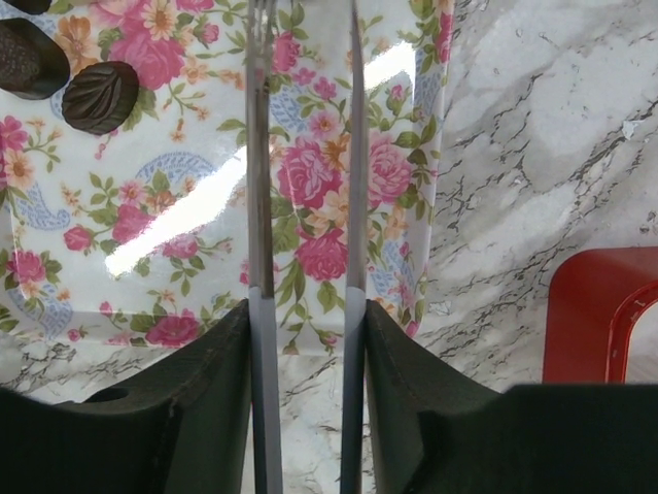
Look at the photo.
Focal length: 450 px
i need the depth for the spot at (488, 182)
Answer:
214 mm or so.
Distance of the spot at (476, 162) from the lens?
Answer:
212 mm from the camera.
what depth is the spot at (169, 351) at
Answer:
237 mm from the camera.
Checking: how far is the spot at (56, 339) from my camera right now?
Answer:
About 215 mm from the camera.
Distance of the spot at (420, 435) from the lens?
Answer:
It's 52 mm away.
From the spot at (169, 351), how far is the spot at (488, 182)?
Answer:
I'd say 185 mm.
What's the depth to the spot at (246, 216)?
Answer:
That's 215 mm.
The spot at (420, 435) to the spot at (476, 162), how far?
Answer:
Approximately 182 mm.
